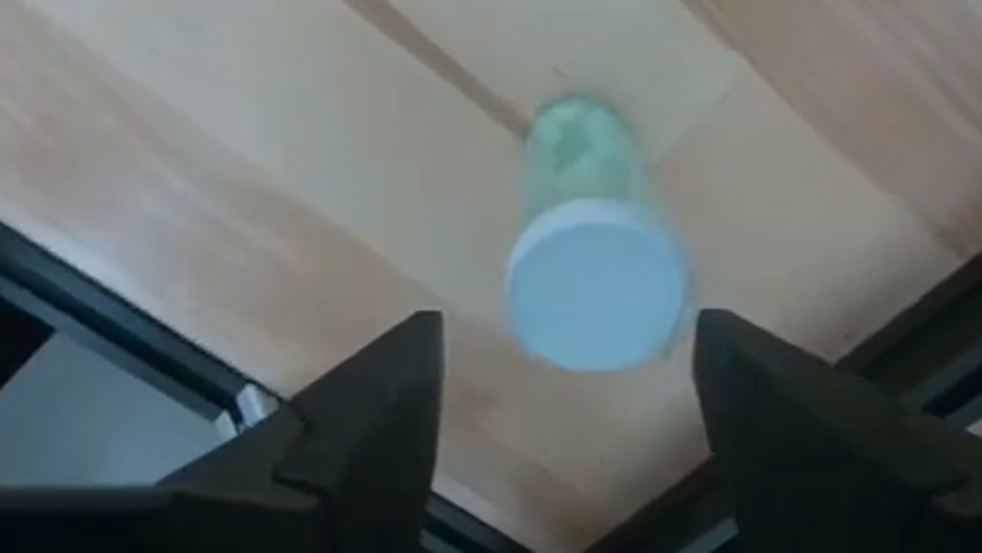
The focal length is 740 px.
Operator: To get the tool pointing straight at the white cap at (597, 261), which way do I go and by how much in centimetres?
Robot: 0.2 centimeters right, 1.5 centimeters up
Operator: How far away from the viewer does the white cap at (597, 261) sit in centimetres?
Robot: 9.7 centimeters
